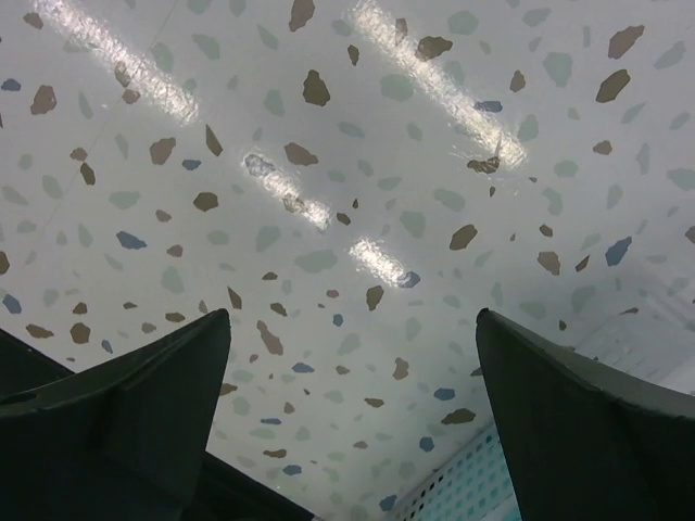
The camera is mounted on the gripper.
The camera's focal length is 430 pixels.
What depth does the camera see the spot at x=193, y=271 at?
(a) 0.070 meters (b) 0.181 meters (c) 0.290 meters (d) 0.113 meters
(c)
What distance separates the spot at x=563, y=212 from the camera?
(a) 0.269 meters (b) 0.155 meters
(a)
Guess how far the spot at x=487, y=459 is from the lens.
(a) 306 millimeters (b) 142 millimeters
(a)
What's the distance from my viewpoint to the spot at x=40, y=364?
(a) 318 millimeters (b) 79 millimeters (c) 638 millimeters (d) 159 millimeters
(a)
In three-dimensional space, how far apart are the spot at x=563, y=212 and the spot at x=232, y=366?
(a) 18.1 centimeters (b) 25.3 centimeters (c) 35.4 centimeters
(b)
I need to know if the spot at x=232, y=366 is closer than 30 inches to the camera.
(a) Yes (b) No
(a)
